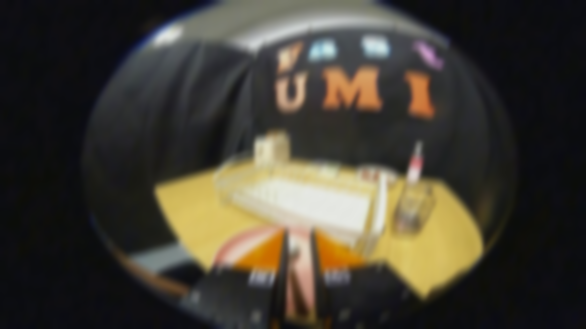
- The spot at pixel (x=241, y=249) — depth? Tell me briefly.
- Depth: 20 centimetres.
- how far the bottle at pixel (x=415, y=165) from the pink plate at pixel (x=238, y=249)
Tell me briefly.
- About 65 centimetres apart.
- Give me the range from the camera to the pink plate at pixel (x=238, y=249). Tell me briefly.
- Roughly 20 centimetres.
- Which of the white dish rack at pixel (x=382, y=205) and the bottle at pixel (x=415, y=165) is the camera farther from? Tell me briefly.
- The bottle, by depth.
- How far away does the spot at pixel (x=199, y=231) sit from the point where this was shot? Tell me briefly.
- Close to 25 centimetres.
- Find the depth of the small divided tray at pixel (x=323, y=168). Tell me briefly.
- Maybe 71 centimetres.
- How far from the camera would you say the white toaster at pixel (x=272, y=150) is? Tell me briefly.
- Close to 68 centimetres.
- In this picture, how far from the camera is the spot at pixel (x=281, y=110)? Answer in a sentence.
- It's roughly 101 centimetres from the lens.
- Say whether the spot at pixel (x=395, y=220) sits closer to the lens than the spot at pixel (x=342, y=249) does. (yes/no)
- no
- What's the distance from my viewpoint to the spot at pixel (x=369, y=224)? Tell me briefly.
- Depth: 29 centimetres.
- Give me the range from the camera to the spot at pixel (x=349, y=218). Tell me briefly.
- Approximately 31 centimetres.
